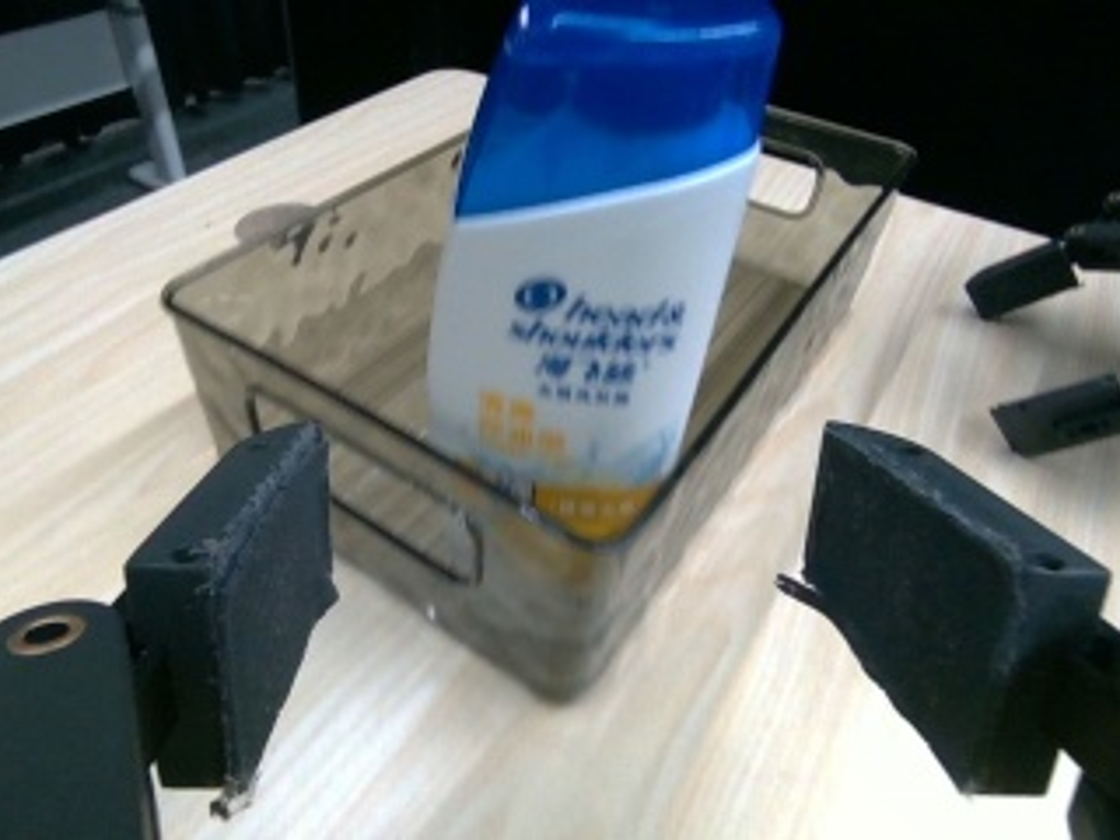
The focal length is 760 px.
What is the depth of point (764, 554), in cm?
25.6
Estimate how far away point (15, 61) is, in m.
1.393
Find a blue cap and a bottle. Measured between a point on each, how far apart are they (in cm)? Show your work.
Blue cap: at (624, 96), depth: about 12.0 cm
Bottle: at (614, 141), depth: about 12.4 cm
Difference in the image plane: about 0.6 cm
Depth difference = 12.4 - 12.0 = 0.4 cm
Distance = sqrt(difference in the image plane^2 + depth difference^2) = sqrt(0.6^2 + 0.4^2) = 0.7 cm
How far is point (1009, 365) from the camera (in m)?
0.339
